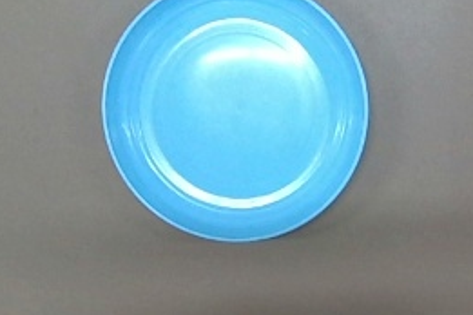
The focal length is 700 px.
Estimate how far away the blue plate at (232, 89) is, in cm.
52.4
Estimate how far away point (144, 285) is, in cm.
56.4
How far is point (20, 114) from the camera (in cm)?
54.7
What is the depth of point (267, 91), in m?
0.54
